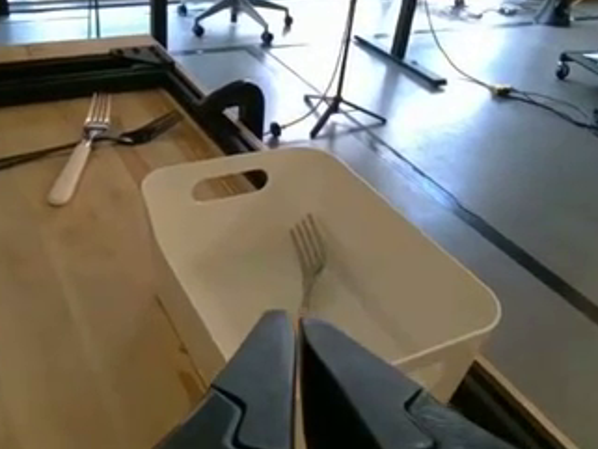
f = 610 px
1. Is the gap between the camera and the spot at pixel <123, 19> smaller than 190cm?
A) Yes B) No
B
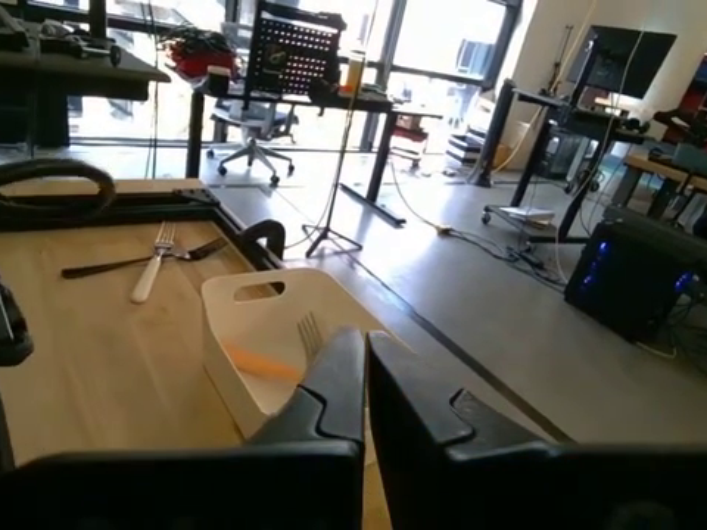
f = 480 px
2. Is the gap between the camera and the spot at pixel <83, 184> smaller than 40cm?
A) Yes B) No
B
